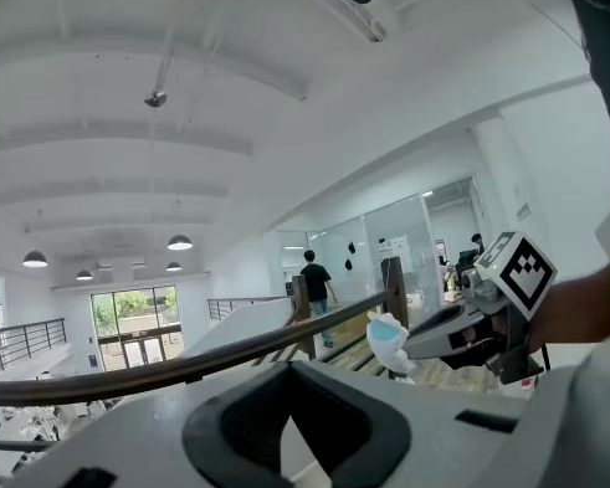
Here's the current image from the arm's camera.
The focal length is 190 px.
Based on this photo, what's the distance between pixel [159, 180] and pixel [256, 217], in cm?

251.6 centimetres

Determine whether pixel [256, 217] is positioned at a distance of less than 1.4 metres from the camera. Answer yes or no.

no

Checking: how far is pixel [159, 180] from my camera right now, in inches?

136.2 inches

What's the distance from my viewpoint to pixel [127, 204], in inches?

135.3 inches

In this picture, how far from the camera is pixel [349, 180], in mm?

2102 millimetres

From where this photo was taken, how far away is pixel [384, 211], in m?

3.823 metres

